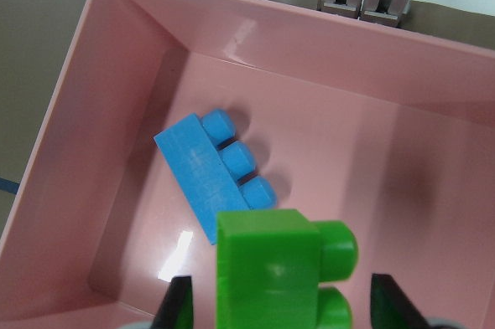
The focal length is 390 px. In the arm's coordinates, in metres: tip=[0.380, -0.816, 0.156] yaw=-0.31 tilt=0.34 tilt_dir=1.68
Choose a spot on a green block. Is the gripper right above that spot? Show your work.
Green block: pixel (275, 255)
Where the gripper would land: (280, 291)
Gap right in the image ≈ 0.000 m
Gap up in the image ≈ 0.016 m
Image right, in the arm's axes = (cos(yaw), sin(yaw)) = (cos(-0.31), sin(-0.31)) = (0.952, -0.305)
Image up, in the arm's axes = (-sin(yaw), cos(yaw)) = (0.305, 0.952)
Move = gap right · image right + gap up · image up = 0.000 · (0.952, -0.305) + 0.016 · (0.305, 0.952) = (0.005, 0.015) m
New position = tip + move = (0.380, -0.816) + (0.005, 0.015) = (0.385, -0.801) m
Length of the move = √(0.005² + 0.015²) = 0.016 m
Lined up (within 0.02 m)? 0.016 < 0.02, so yes
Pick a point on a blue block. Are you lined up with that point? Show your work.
Blue block: pixel (208, 170)
Where the gripper would land: (280, 291)
Gap right in the image ≈ -0.059 m
Gap up in the image ≈ 0.069 m
Image right, in the arm's axes = (cos(yaw), sin(yaw)) = (cos(-0.31), sin(-0.31)) = (0.952, -0.305)
Image up, in the arm's axes = (-sin(yaw), cos(yaw)) = (0.305, 0.952)
Move = gap right · image right + gap up · image up = -0.059 · (0.952, -0.305) + 0.069 · (0.305, 0.952) = (-0.035, 0.084) m
New position = tip + move = (0.380, -0.816) + (-0.035, 0.084) = (0.345, -0.732) m
Length of the move = √((-0.035)² + 0.084²) = 0.091 m
Lined up (within 0.02 m)? 0.091 ≥ 0.02, so no
